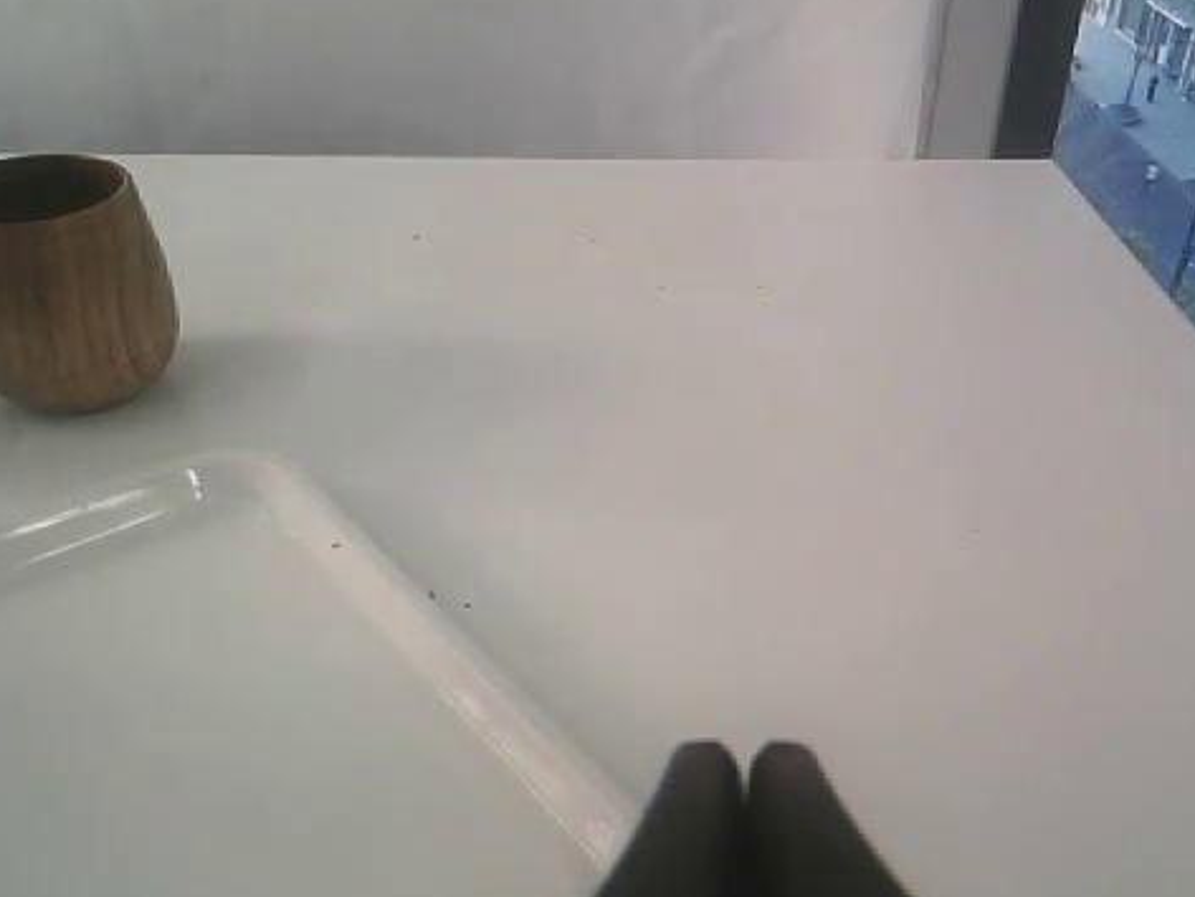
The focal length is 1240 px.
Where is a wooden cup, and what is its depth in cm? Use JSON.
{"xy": [51, 274], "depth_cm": 42.0}
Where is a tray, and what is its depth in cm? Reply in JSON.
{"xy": [160, 743], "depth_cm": 32.6}
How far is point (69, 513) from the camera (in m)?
0.389
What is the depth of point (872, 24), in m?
0.734
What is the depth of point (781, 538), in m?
0.408
